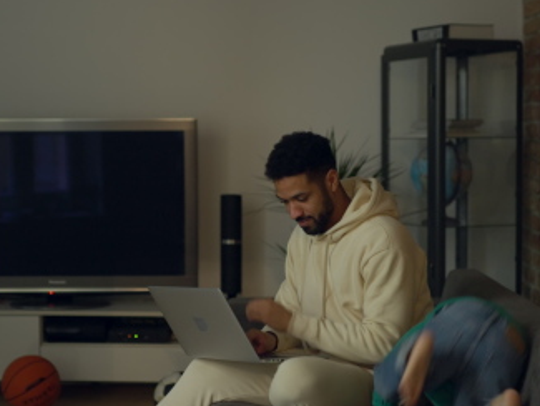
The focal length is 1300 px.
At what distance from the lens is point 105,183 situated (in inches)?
233

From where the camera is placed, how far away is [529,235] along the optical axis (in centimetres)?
541

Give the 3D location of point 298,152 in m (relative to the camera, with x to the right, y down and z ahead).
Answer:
(0.08, -0.15, 3.93)

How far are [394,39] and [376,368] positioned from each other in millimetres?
2999

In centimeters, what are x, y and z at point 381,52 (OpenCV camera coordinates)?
(51, -70, 605)

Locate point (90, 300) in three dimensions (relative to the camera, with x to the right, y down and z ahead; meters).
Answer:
(-0.84, 0.45, 6.02)

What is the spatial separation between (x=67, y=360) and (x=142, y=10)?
5.43ft

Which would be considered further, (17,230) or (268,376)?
(17,230)

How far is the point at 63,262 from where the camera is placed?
234 inches

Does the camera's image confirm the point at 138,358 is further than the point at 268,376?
Yes

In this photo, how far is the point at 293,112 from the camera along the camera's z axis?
6081 millimetres

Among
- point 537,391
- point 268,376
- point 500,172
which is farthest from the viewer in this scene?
point 500,172

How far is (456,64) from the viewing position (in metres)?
5.39

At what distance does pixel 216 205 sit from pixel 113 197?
0.51 meters

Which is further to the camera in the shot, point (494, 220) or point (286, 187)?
point (494, 220)

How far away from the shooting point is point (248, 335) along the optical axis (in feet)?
13.1

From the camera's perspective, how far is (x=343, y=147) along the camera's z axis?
605cm

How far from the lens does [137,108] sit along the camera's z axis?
20.0 ft

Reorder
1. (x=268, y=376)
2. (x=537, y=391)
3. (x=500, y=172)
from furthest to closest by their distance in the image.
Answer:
(x=500, y=172) → (x=268, y=376) → (x=537, y=391)

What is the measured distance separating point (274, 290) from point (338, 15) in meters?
1.32

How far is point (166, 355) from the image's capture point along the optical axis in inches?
230

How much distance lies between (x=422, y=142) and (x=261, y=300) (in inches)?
69.1

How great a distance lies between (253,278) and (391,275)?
2.45 metres
